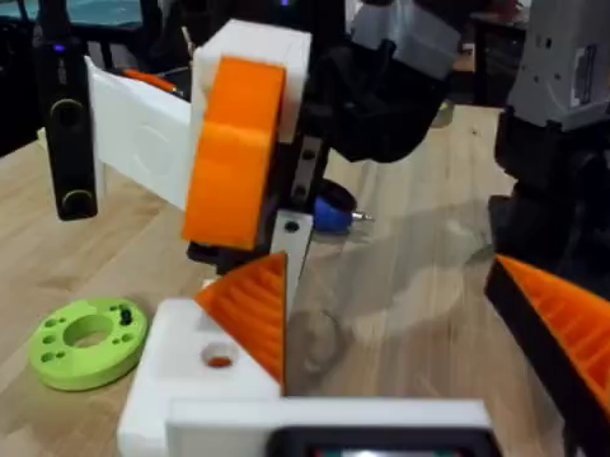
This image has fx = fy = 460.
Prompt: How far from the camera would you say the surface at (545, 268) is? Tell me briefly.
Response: From the lens, the surface at (545, 268) is about 46 cm away.

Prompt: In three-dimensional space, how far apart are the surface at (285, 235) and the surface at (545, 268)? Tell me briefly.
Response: The real-world distance between the surface at (285, 235) and the surface at (545, 268) is approximately 34 cm.

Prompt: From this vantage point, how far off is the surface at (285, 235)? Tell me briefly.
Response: The distance from the camera to the surface at (285, 235) is 23 cm.

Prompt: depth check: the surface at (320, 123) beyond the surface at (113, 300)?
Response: No.

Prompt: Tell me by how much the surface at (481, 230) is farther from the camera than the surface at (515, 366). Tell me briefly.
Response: The difference in camera distance, the surface at (481, 230) minus the surface at (515, 366), is 17 cm.

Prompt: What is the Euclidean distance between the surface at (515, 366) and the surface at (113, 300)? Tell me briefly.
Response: The surface at (515, 366) and the surface at (113, 300) sit about 33 cm from each other.

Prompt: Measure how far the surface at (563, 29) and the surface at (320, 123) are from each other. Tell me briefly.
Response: From the surface at (563, 29) to the surface at (320, 123) it is 26 cm.

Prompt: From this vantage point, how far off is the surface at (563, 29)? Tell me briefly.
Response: Measured from the camera, the surface at (563, 29) is 37 cm away.

